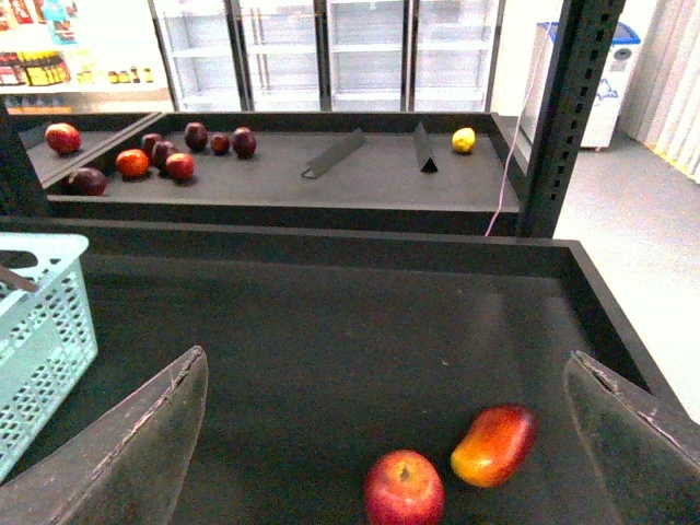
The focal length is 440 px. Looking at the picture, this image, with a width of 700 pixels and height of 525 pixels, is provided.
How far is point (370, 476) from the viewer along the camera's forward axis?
1.449 feet

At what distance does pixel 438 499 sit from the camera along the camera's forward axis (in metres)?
0.416

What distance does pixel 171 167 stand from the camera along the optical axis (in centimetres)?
118.4

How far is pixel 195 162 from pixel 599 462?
137.6 centimetres

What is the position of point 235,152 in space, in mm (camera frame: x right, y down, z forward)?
(-361, -363, 1369)

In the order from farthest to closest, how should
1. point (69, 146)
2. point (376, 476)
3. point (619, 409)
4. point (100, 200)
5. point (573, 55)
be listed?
point (69, 146) > point (100, 200) > point (573, 55) > point (376, 476) > point (619, 409)

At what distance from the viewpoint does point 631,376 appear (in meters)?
0.544

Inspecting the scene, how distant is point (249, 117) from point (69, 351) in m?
1.147

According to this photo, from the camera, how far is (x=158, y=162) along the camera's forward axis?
125.4cm

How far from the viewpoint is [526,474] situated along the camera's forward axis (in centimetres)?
48.1

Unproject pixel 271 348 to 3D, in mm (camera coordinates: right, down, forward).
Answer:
(-119, 122, 660)

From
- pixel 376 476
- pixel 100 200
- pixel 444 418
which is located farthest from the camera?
pixel 100 200

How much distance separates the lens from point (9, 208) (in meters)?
0.904

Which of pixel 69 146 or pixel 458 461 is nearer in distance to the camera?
pixel 458 461

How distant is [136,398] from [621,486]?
92mm

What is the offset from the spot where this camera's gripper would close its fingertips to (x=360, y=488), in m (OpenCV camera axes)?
(0.003, 0.220, 0.375)

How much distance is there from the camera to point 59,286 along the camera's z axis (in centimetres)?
51.0

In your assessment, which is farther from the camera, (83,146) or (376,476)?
(83,146)

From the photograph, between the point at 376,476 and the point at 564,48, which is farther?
the point at 564,48

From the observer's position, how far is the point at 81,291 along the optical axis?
1.830 ft

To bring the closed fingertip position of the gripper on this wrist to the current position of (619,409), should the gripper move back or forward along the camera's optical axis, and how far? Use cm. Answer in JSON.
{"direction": "back", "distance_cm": 1.9}

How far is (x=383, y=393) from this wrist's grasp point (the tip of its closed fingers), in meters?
0.509

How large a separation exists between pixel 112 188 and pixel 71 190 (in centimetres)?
10.3

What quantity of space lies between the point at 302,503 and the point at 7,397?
336 mm

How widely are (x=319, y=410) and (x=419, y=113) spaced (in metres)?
1.154

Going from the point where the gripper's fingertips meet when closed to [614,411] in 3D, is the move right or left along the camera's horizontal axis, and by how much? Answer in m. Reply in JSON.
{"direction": "right", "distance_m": 0.043}

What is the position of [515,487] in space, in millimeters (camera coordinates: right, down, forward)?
(180, 239, 470)
